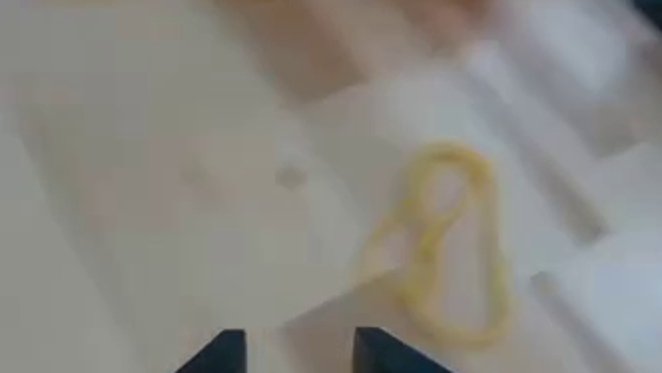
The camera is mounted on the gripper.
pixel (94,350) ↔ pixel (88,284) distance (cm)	2.3
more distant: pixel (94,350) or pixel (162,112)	pixel (162,112)
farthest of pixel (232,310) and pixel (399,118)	pixel (399,118)
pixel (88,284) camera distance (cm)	20.1
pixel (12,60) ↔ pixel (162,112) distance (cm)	6.2
